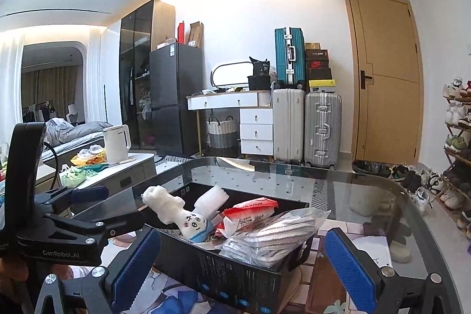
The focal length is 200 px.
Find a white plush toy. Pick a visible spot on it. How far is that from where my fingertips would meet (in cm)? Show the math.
Where the fingertips would meet: at (245, 229), depth ≈ 12.9 cm
White plush toy: at (165, 205), depth ≈ 21.5 cm
Forward = object depth - fingertip depth = 21.5 - 12.9 = 8.6 cm
Right of the fingertips ≈ -9.0 cm
Down from the fingertips ≈ -0.1 cm
Distance = √(forward² + right² + down²) = √(8.6² + (-9.0)² + (-0.1)²) = 12.4 cm
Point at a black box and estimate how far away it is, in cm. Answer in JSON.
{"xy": [311, 54], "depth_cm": 164.9}
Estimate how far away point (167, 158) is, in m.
2.376
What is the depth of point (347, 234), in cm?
27.3
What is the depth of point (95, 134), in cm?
158.1
